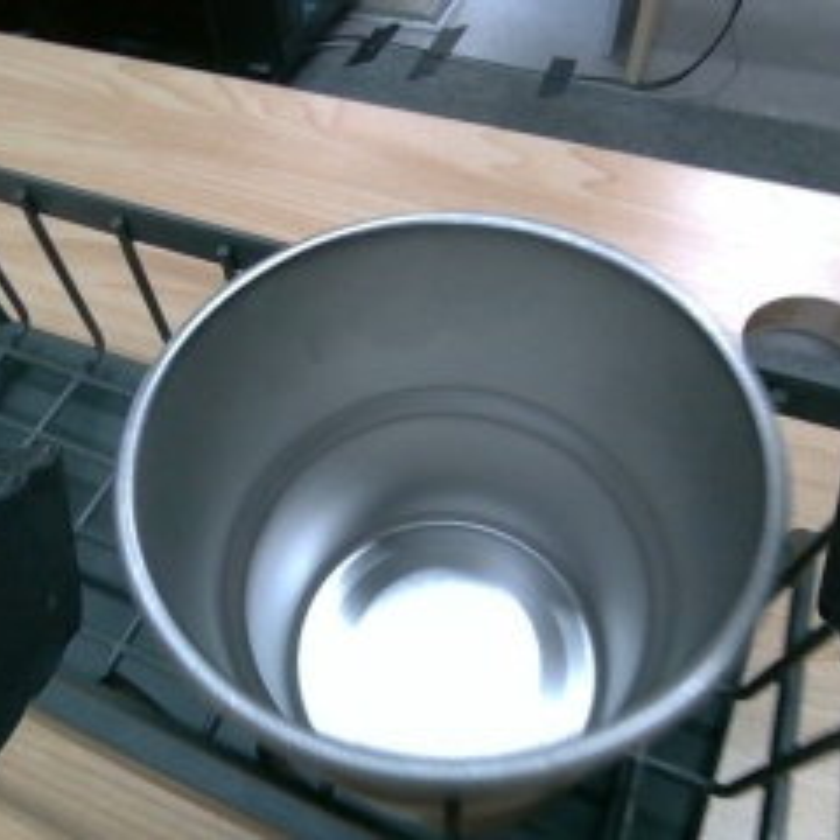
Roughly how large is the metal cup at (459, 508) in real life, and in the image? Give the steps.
Physical span ≈ 7.7 cm
Edges: (190, 321), (713, 684)
Apparent span = √((713 − 190)² + (684 − 321)²) = 637 px
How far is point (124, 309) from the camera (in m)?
0.290
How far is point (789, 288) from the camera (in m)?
0.275
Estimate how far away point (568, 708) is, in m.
0.130
